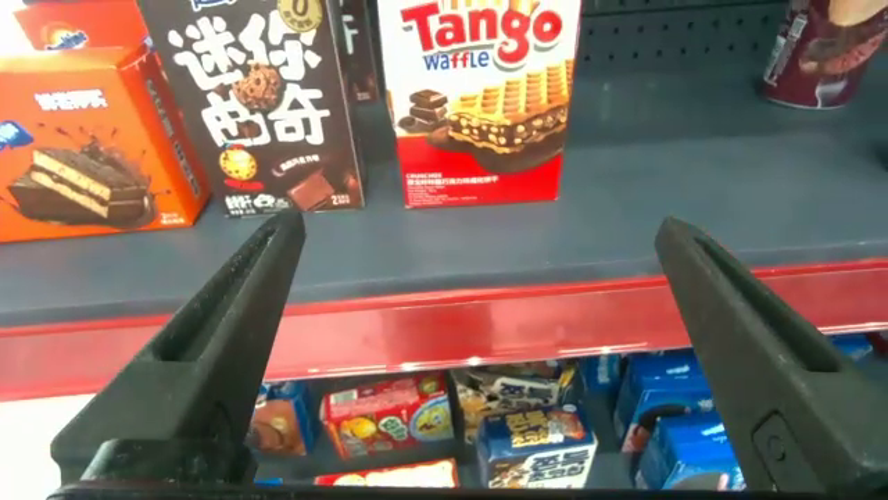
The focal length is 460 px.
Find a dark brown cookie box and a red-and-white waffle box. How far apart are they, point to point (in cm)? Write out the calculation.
Dark brown cookie box: pixel (262, 111), depth ≈ 23.5 cm
Red-and-white waffle box: pixel (482, 97), depth ≈ 23.9 cm
Offset in the image plane ≈ 11.3 cm
Depth offset = 23.9 - 23.5 = 0.4 cm
Distance = sqrt(offset in the image plane^2 + depth offset^2) = sqrt(11.3^2 + 0.4^2) = 11.3 cm
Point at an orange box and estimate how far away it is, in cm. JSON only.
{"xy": [77, 139], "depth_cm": 24.2}
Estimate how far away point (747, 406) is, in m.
0.086
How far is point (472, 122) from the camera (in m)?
0.248
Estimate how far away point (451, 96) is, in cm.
23.8
